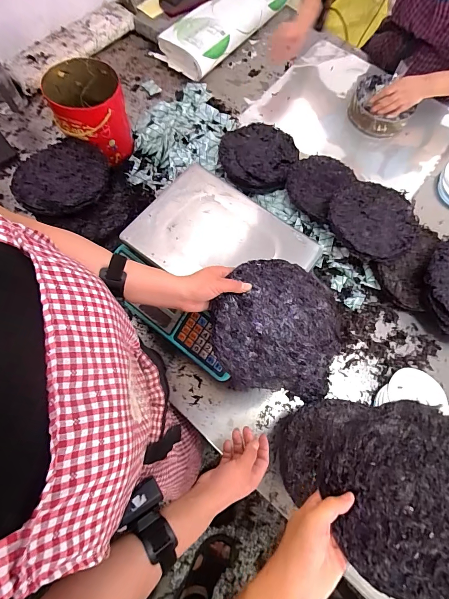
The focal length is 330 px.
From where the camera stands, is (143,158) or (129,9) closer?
(143,158)

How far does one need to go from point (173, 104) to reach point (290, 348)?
0.784 m

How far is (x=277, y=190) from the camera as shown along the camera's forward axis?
2.687 ft

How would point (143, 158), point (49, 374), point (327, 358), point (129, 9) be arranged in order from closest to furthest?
1. point (49, 374)
2. point (327, 358)
3. point (143, 158)
4. point (129, 9)

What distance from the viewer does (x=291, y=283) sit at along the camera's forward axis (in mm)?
537

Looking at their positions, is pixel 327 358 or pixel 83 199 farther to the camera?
pixel 83 199

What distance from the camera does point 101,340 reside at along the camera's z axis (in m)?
0.274

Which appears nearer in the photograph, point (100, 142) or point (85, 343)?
point (85, 343)

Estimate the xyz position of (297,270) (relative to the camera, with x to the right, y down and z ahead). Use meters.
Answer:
(0.120, -0.047, 0.540)

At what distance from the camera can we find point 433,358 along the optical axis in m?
0.733

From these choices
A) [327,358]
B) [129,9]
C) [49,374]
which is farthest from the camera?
[129,9]

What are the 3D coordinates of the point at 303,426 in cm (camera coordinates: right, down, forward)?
(14.1, 22.6, 59.0)

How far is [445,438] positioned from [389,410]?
0.219 ft

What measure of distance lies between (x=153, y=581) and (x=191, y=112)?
3.221 ft

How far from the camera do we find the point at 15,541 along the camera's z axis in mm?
184

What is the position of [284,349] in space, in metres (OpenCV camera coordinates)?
(0.094, 0.077, 0.516)

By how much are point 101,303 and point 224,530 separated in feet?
4.053

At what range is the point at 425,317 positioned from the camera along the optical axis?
762 mm

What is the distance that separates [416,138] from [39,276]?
1.163 m

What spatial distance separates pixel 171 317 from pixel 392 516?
0.443m

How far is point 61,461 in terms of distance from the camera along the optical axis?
216mm

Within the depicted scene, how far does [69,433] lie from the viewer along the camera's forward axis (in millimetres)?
225

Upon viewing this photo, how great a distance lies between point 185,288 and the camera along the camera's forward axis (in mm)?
486
